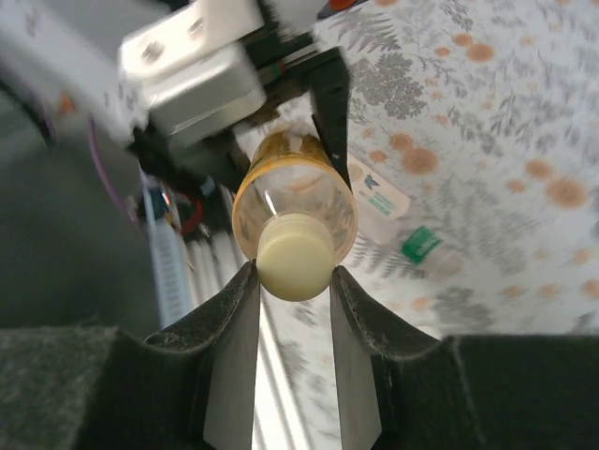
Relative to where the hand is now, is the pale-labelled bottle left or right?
Right
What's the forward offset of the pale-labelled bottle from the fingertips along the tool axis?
~8.2 in
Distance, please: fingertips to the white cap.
~0.6 in
